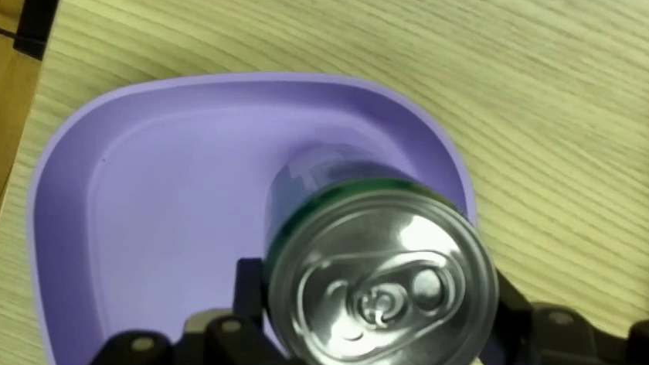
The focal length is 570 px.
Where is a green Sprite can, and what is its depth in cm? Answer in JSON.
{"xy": [381, 273], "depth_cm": 13.1}
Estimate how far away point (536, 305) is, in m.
0.132
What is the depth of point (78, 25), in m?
0.238
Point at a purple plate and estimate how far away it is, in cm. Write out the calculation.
Location: (161, 161)
Endpoints: (31, 265), (414, 104)
Apparent size = √((414 - 31)² + (265 - 104)²) = 415 px
Real size ≈ 16.6 cm
Distance from the camera = focal length × real size / apparent size = 570 × 16.6 / 415 = 22.8 cm
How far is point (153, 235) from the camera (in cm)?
26.0
